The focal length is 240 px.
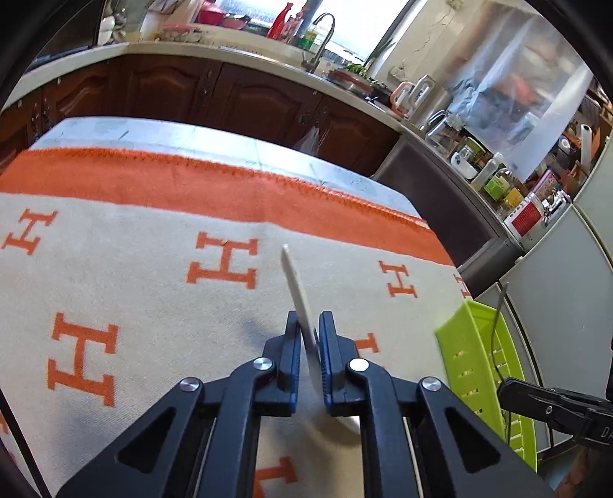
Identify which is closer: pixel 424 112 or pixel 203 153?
pixel 203 153

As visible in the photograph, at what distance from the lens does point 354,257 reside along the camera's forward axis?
0.214 meters

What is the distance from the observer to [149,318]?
0.102m

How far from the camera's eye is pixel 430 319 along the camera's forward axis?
209 mm

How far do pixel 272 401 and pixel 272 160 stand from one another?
0.909 ft

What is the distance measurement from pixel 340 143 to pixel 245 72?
18.14 inches

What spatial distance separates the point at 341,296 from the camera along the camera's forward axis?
0.175 metres

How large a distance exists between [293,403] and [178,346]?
6.9cm

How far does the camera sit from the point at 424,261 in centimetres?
28.3

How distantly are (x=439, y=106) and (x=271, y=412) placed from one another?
1202mm

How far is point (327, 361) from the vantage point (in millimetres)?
83

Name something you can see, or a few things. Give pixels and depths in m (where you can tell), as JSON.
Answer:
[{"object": "tray", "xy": [460, 345], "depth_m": 0.169}, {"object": "white ceramic spoon", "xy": [297, 291]}]

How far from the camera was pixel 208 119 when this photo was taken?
642mm

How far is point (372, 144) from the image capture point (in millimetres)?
873

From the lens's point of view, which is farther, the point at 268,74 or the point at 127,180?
the point at 268,74

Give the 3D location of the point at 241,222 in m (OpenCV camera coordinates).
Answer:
(-0.050, -0.029, 0.177)

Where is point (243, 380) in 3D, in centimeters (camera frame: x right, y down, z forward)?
(-2.1, 4.0, 6.9)

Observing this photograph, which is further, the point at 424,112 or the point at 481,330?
the point at 424,112
